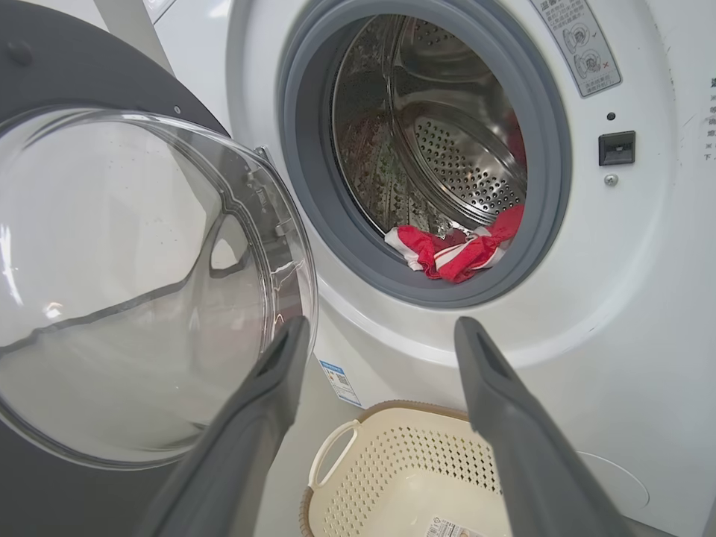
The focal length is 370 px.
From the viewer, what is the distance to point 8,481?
17.5 centimetres

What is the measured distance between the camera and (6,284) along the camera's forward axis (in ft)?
0.618

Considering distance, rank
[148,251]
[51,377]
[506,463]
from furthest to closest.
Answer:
[148,251] > [51,377] > [506,463]

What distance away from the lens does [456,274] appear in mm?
404

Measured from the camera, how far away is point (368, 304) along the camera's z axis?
1.596 ft

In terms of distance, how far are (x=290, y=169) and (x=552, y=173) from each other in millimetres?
287

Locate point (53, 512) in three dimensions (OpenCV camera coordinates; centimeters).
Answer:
(-16.3, 13.1, 19.1)

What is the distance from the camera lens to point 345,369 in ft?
1.975

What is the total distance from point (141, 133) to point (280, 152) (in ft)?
0.653

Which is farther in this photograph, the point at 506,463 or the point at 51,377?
the point at 51,377

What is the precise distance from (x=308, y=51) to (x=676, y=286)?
1.125 ft

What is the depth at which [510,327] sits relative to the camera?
14.68 inches

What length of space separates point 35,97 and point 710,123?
0.374 metres

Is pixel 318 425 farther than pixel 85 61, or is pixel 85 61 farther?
pixel 318 425

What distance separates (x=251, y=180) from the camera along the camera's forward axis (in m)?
0.316

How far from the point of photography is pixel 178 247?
27.0cm

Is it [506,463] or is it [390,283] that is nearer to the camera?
[506,463]

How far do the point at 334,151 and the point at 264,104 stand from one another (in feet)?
0.347

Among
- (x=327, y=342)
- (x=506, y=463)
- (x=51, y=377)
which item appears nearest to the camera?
(x=506, y=463)

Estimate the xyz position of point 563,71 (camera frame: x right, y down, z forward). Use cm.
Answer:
(13.4, -12.8, 23.0)

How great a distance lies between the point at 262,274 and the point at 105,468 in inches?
6.74

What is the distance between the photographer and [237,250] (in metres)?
0.309

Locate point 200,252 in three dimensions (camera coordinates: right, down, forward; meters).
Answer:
(-0.120, -0.012, 0.283)
